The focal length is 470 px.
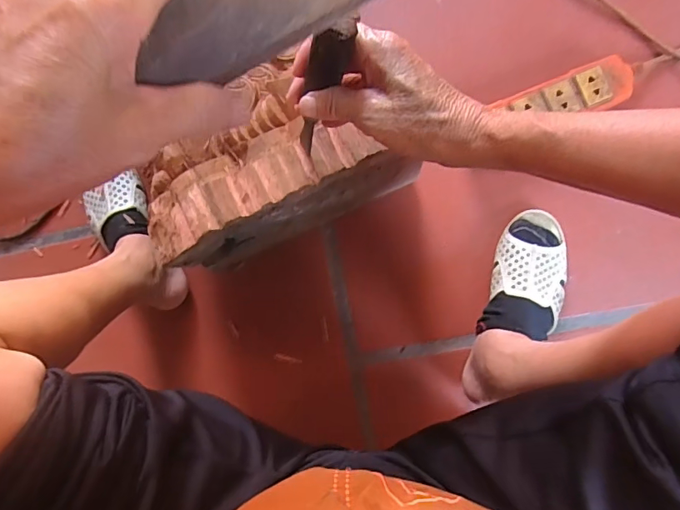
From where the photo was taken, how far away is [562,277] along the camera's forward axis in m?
0.585

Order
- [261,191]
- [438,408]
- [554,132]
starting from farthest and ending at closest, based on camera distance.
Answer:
[438,408]
[261,191]
[554,132]

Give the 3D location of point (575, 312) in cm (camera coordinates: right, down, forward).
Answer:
(30.6, 7.5, 63.1)

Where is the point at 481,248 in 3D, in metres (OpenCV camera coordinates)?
(0.182, -0.008, 0.621)

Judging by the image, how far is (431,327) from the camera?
0.620m

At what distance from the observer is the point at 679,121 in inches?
9.35

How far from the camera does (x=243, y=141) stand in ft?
1.424

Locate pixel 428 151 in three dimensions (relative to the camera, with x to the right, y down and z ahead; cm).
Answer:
(5.5, -6.4, 29.7)

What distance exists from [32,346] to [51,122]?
0.232 m

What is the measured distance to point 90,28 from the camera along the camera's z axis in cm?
14.8

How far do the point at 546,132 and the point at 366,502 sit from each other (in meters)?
0.250

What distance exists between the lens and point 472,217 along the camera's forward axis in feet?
2.050

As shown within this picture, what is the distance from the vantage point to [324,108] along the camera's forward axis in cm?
32.3

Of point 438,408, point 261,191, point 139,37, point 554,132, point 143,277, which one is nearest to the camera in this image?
point 139,37

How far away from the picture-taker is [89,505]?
0.913 feet

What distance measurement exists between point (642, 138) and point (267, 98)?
302mm

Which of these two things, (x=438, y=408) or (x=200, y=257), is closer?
(x=200, y=257)

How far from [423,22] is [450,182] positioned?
222 millimetres

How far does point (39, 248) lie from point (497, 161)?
654mm

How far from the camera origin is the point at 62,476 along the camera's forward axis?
0.267 m

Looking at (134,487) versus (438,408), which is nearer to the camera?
(134,487)

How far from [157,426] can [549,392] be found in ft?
0.914
